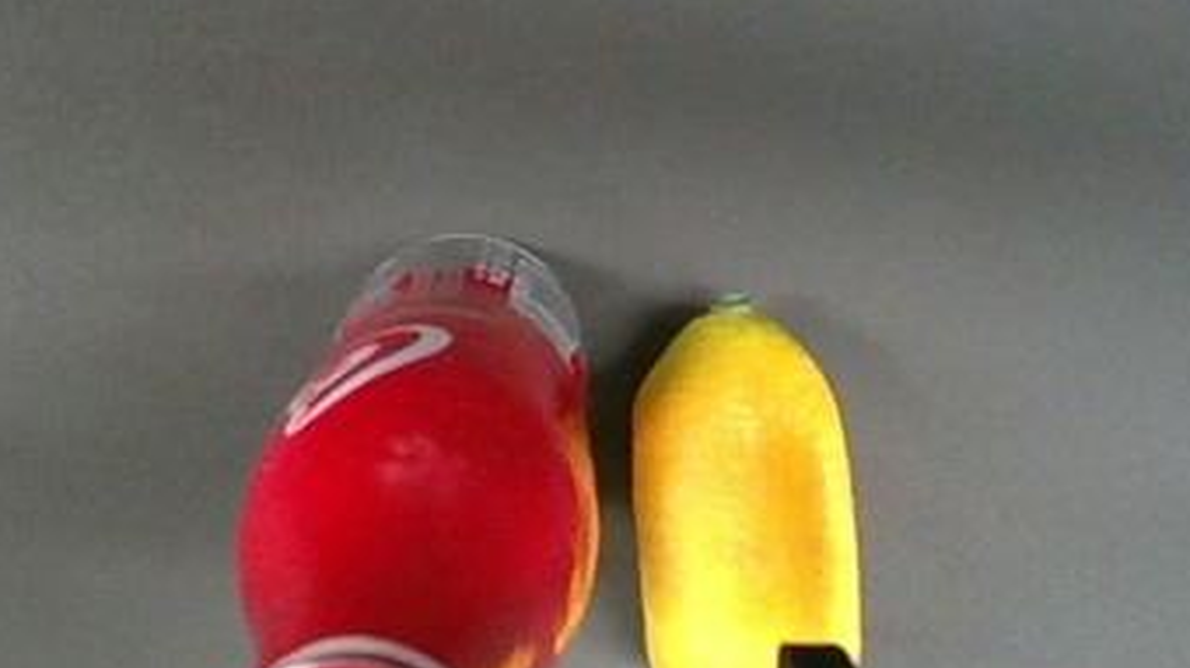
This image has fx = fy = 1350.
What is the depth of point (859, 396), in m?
0.292
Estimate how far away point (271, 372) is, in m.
0.300
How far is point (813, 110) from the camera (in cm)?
28.4
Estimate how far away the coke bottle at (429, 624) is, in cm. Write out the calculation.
Real size ~ 4.2 cm
Edges: (244, 597), (566, 645)
Apparent size = sqrt((566 - 244)**2 + (645 - 597)**2) = 326 px
Depth = focal length * real size / apparent size = 1350 * 4.2 / 326 = 17.4 cm
